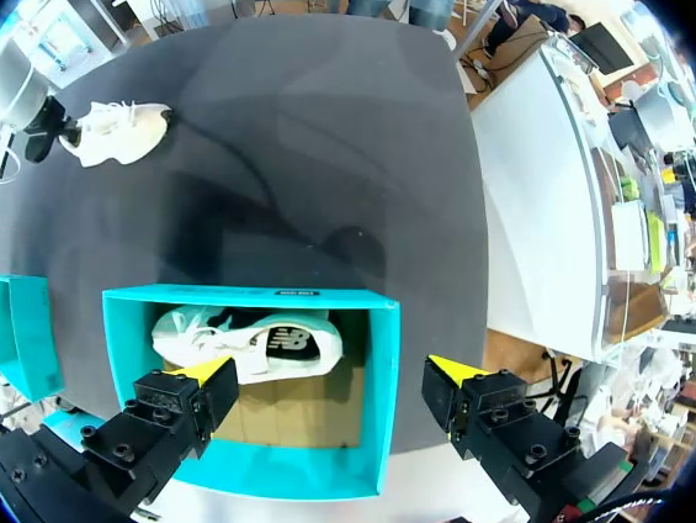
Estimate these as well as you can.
Between the teal shoebox @ (260, 471) and pixel (405, 397), what's closest to the camera?
(1) the teal shoebox @ (260, 471)
(2) pixel (405, 397)
=> (1) the teal shoebox @ (260, 471)
Quick check: how far is the teal shoebox @ (260, 471) from pixel (465, 260)?
(1) 50.1 cm
(2) 335.3 cm
(3) 94.4 cm
(4) 178.0 cm
=> (1) 50.1 cm
what depth is pixel (465, 260) at
(1) 99.5 cm
(2) 65.9 cm
(3) 43.7 cm
=> (3) 43.7 cm
Depth estimate for pixel (345, 143), please.
(1) 81.9 cm
(2) 41.2 cm
(3) 162.5 cm
(4) 20.8 cm
=> (2) 41.2 cm
Now find how far pixel (455, 241) is from pixel (290, 215).
(1) 28.5 cm
(2) 48.8 cm
=> (1) 28.5 cm
